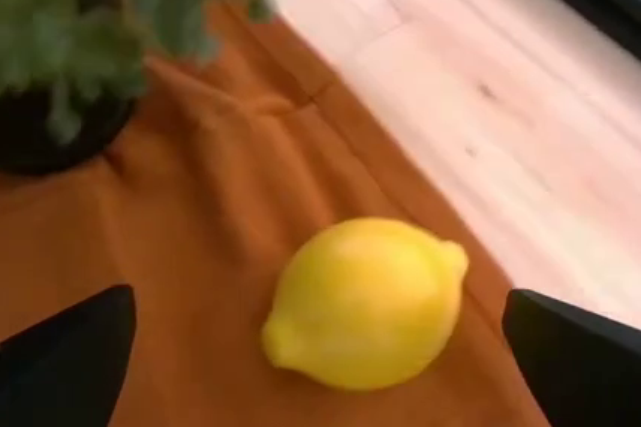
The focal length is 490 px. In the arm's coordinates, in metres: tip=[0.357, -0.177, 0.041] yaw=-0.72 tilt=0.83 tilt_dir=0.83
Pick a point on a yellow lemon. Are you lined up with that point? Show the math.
Yellow lemon: pixel (364, 301)
Going straight down, the gripper lands at: (310, 321)
Gap right in the image ≈ 0.012 m
Gap up in the image ≈ 0.004 m
Image right, in the arm's axes = (cos(yaw), sin(yaw)) = (cos(-0.72), sin(-0.72)) = (0.752, -0.659)
Image up, in the arm's axes = (-sin(yaw), cos(yaw)) = (0.659, 0.752)
Move = gap right × image right + gap up × image up = 0.012 × (0.752, -0.659) + 0.004 × (0.659, 0.752) = (0.012, -0.005) m
New position = tip + move = (0.357, -0.177) + (0.012, -0.005) = (0.369, -0.182) m
Distance to move = √(0.012² + (-0.005)²) = 0.013 m
Lined up (within 0.02 m)? 0.013 < 0.02, so yes
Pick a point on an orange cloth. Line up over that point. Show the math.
Orange cloth: pixel (198, 252)
Going straight down, the gripper lands at: (310, 321)
Gap right in the image ≈ -0.032 m
Gap up in the image ≈ 0.027 m
Image right, in the arm's axes = (cos(yaw), sin(yaw)) = (cos(-0.72), sin(-0.72)) = (0.752, -0.659)
Image up, in the arm's axes = (-sin(yaw), cos(yaw)) = (0.659, 0.752)
Move = gap right × image right + gap up × image up = -0.032 × (0.752, -0.659) + 0.027 × (0.659, 0.752) = (-0.006, 0.041) m
New position = tip + move = (0.357, -0.177) + (-0.006, 0.041) = (0.351, -0.136) m
Distance to move = √((-0.006)² + 0.041²) = 0.041 m
Lined up before moving (within 0.02 m)? 0.041 ≥ 0.02, so no
